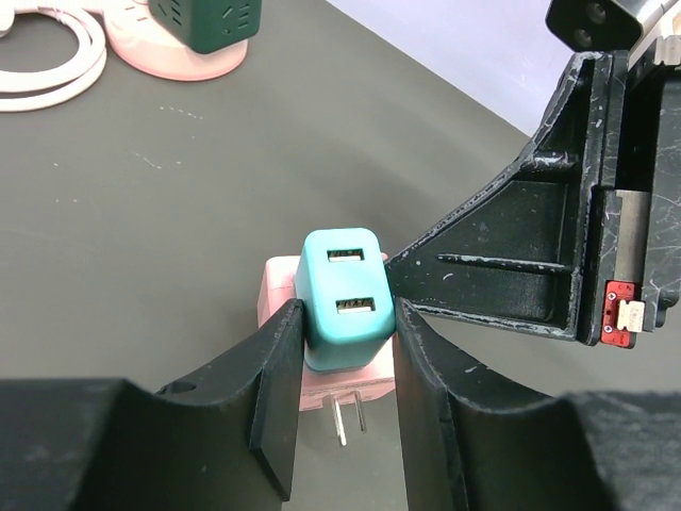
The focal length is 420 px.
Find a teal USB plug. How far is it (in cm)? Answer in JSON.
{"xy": [342, 281], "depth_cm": 13.2}
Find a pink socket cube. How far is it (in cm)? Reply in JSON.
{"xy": [372, 380], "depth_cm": 16.5}
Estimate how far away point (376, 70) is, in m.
0.36
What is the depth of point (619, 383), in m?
0.27
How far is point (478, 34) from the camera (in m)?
0.40
